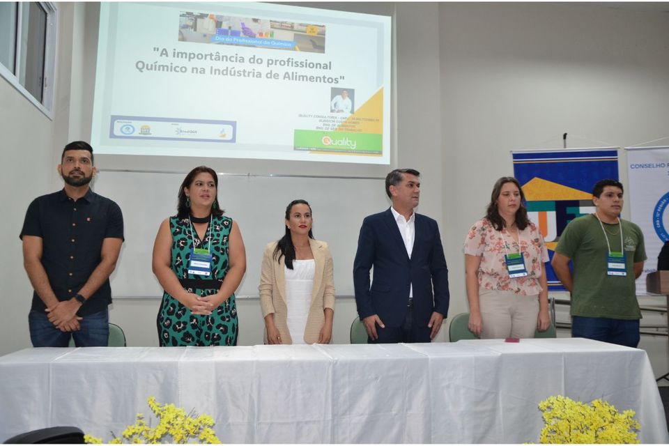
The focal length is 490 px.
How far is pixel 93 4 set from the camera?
12.5ft

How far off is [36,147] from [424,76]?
3183 millimetres

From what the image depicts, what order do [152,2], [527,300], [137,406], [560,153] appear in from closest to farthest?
[137,406] < [527,300] < [152,2] < [560,153]

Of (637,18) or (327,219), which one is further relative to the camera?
(637,18)

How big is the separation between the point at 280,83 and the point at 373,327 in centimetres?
221

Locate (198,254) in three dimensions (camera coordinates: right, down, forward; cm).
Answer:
(-64, 15, 232)

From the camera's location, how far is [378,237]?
274 centimetres

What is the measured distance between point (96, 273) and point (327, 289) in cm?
129

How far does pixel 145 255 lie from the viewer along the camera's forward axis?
379cm

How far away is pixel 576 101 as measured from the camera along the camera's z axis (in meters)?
5.10

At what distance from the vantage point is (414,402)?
1785mm

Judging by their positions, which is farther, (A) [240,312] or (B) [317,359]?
(A) [240,312]

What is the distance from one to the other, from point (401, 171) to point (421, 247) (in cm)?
46

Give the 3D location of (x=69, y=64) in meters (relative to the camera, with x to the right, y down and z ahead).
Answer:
(-1.95, -1.17, 3.63)

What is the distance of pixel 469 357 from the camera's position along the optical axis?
1845 millimetres

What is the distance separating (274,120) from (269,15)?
864 mm

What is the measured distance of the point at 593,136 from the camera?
510cm

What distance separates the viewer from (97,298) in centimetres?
241

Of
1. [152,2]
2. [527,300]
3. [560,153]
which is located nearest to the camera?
[527,300]

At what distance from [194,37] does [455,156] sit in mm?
2604

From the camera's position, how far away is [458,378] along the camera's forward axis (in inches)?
71.9

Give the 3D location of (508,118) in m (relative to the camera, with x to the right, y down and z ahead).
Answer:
(1.75, -1.05, 4.96)

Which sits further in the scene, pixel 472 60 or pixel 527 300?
pixel 472 60
